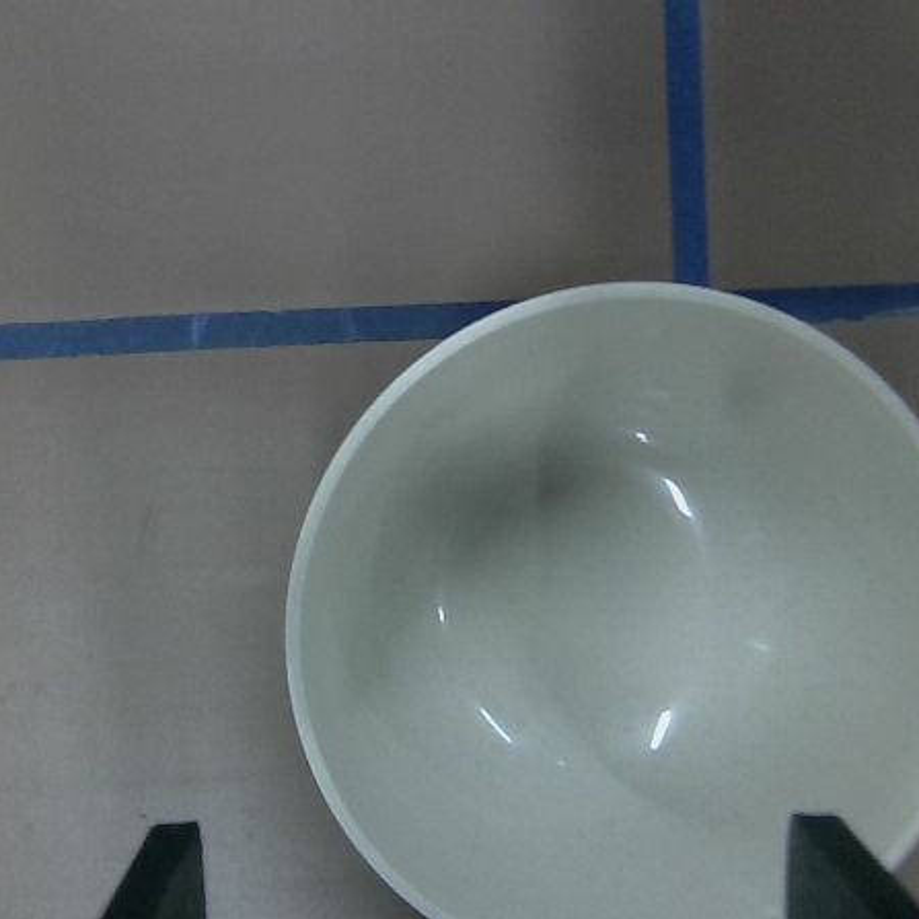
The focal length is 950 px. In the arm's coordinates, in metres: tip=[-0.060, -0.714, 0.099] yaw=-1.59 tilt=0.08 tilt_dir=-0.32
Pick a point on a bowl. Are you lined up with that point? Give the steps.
Bowl: pixel (636, 601)
Where the gripper would land: (452, 684)
Gap right in the picture ≈ 0.053 m
Gap up in the picture ≈ 0.023 m
Picture right, in the arm's axes = (cos(yaw), sin(yaw)) = (cos(-1.59), sin(-1.59)) = (-0.019, -1.000)
Picture up, in the arm's axes = (-sin(yaw), cos(yaw)) = (1.000, -0.019)
Move = gap right × picture right + gap up × picture up = 0.053 × (-0.019, -1.000) + 0.023 × (1.000, -0.019) = (0.022, -0.053) m
Goal = tip + move = (-0.060, -0.714) + (0.022, -0.053) = (-0.038, -0.767) m
Distance to move = √(0.022² + (-0.053)²) = 0.057 m
Lined up (within 0.02 m)? 0.057 ≥ 0.02, so no
